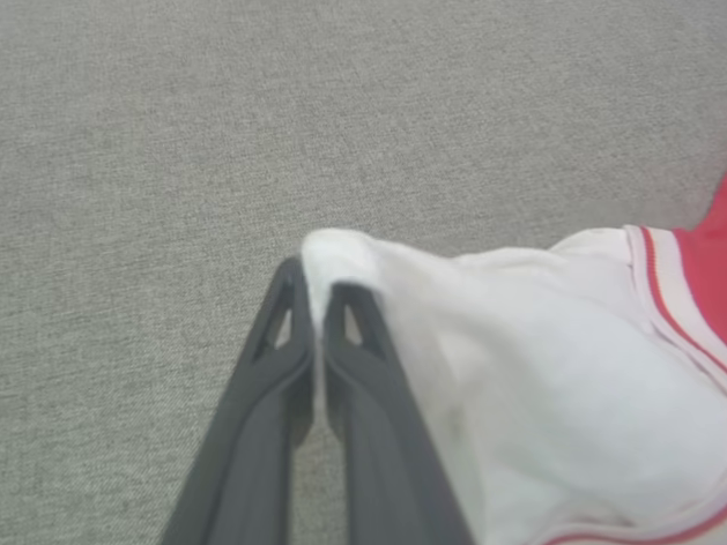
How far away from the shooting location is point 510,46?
0.292 meters

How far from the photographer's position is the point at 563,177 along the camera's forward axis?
0.773 ft

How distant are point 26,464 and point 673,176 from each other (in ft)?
0.854

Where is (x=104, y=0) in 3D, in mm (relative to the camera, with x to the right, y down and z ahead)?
(-157, -166, 326)

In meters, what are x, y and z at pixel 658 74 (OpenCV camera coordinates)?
(0.149, -0.101, 0.280)

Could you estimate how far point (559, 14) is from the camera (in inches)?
12.34

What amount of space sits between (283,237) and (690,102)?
0.208 meters

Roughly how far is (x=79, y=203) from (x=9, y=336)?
0.194ft

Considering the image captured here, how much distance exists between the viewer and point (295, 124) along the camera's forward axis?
249 millimetres

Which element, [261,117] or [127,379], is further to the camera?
[261,117]

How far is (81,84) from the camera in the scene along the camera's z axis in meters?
0.265

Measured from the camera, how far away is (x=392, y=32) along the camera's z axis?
297mm

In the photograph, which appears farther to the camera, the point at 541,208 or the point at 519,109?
the point at 519,109

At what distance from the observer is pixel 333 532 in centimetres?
15.9

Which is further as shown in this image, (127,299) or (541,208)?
(541,208)

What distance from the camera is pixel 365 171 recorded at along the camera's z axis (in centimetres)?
23.4

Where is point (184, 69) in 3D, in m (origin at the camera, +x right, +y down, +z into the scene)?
(-0.089, -0.102, 0.273)

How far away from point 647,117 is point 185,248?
215 millimetres

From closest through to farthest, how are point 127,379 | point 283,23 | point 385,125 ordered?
point 127,379 → point 385,125 → point 283,23

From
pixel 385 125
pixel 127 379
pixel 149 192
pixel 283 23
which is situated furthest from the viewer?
pixel 283 23

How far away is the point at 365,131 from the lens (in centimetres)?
24.7

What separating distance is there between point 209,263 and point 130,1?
0.218 m

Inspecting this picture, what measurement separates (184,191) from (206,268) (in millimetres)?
41
